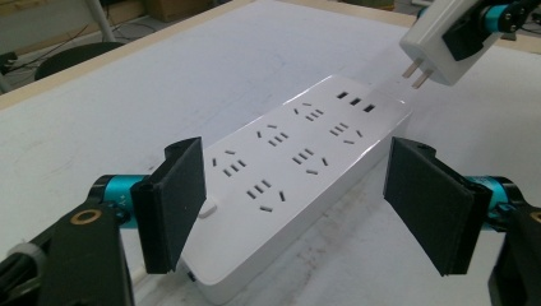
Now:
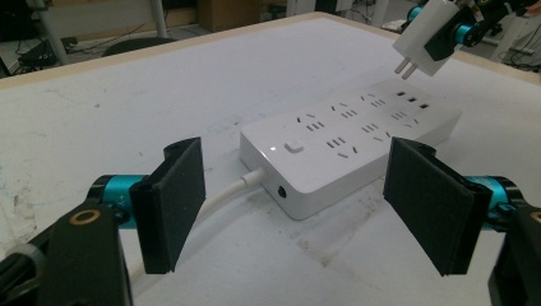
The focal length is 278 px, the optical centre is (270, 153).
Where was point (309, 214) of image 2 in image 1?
[233, 295]
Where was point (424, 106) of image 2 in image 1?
[369, 108]
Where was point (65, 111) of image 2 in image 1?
out of view
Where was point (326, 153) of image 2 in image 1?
[245, 210]
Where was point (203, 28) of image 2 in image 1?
[155, 19]
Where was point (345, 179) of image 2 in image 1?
[269, 243]
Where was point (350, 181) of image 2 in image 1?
[279, 241]
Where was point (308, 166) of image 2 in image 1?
[220, 236]
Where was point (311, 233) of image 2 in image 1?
out of view
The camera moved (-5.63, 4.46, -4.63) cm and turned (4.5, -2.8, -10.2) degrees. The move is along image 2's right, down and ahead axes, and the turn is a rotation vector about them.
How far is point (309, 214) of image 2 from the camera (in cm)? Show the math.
In image 1: (233, 295)
Lens distortion: small
With the camera's turn undone = (233, 295) rotated by (-4.5, 2.8, 10.2) degrees = (218, 314)
Shift in y = 314 - 214 = 100 px
Pixels from centre = 314 - 153 = 161 px
Depth = (focal length * move down - pixels from centre * move ahead) / shift = (278 * 4.46 - 161 * (-4.63)) / 100 = (1239.88 - (-745.43)) / 100 = 1985.31 / 100 = 19.9 cm
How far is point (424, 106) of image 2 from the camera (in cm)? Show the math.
In image 1: (369, 108)
Lens distortion: small
With the camera's turn undone = (369, 108) rotated by (-4.5, 2.8, 10.2) degrees = (388, 149)
Shift in y = 149 - 106 = 43 px
Pixels from centre = 149 - 153 = -4 px
Depth = (focal length * move down - pixels from centre * move ahead) / shift = (278 * 4.46 - (-4) * (-4.63)) / 43 = (1239.88 - 18.52) / 43 = 1221.36 / 43 = 28.4 cm
